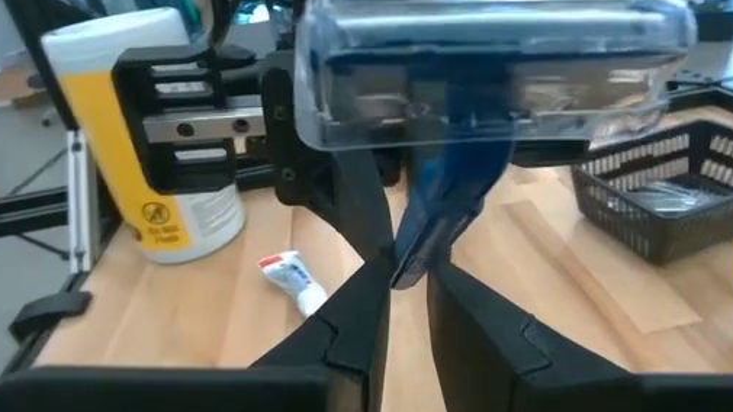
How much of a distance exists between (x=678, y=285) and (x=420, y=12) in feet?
1.135

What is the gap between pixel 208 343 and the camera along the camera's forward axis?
1.135 feet

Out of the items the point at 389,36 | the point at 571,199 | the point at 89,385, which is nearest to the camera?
the point at 89,385

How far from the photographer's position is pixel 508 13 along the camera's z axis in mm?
64

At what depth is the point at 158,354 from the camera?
0.344 metres

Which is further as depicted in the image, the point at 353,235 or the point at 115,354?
the point at 115,354

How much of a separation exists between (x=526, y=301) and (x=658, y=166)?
0.203 metres

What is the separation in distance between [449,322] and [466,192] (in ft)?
0.078

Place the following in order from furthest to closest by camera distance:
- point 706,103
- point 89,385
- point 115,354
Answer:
point 706,103 → point 115,354 → point 89,385

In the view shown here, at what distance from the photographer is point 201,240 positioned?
43.2 centimetres

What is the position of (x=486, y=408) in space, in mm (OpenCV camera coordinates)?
(17, 29, 68)

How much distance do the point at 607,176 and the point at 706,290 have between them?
12.5 cm

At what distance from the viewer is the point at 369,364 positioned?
0.204 feet

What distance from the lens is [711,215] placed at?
0.323 metres

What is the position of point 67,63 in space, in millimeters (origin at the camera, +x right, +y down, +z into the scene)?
(-222, -106, 347)

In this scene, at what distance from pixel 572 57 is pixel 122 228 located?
0.544 m

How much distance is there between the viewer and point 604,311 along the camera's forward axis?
31.6cm

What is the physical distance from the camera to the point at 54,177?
286.6 cm

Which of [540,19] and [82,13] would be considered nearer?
[540,19]

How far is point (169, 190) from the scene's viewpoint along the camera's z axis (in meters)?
0.185

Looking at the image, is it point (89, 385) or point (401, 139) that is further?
point (401, 139)

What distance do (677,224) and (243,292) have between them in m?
0.328

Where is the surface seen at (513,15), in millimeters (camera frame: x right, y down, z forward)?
(21, -27, 65)
